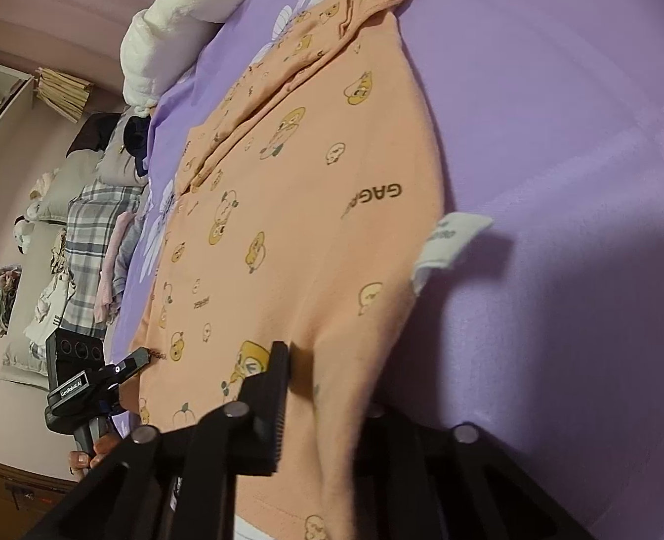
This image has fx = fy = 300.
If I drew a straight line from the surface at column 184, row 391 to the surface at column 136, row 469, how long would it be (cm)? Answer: 14.7 centimeters.
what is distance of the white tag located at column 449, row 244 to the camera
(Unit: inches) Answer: 3.1 inches.
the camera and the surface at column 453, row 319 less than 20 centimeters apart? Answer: Yes.
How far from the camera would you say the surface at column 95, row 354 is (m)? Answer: 0.285 meters.
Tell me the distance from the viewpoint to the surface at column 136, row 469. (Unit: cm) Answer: 4.9 centimeters.
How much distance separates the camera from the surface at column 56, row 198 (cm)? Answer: 97.8 centimeters.
